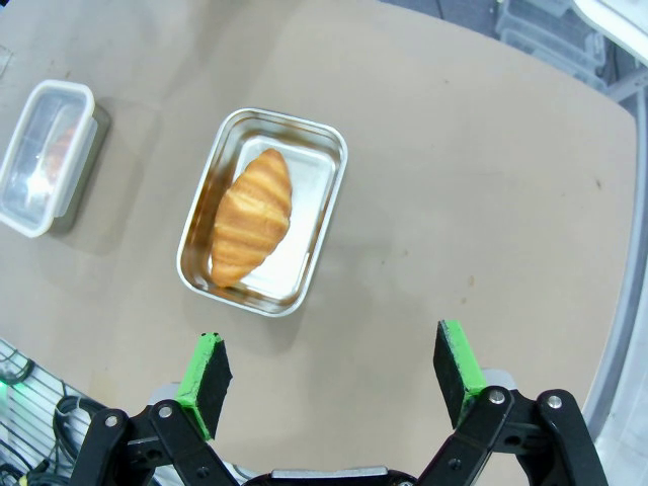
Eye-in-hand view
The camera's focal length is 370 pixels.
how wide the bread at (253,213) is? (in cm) about 6.8 centimeters
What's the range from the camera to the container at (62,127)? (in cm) about 36.8 centimeters
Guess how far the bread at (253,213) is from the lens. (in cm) about 33.6 centimeters
